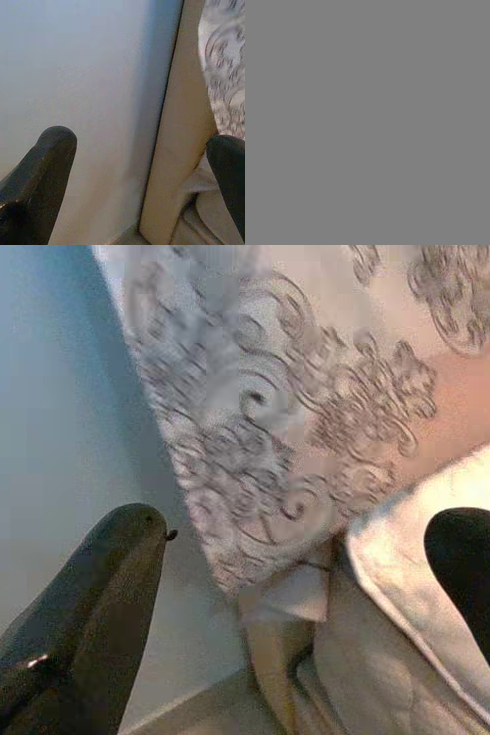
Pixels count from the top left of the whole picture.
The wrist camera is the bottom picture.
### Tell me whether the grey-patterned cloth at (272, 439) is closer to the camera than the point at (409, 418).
yes

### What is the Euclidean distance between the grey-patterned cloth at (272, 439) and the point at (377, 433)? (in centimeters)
My estimate is 9.2 cm.

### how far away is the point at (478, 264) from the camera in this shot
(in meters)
0.375 m from the camera.

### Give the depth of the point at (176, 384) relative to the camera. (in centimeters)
Maybe 29.6 cm.

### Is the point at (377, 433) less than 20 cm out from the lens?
no

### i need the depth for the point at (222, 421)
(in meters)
Roughly 0.293 m from the viewpoint.

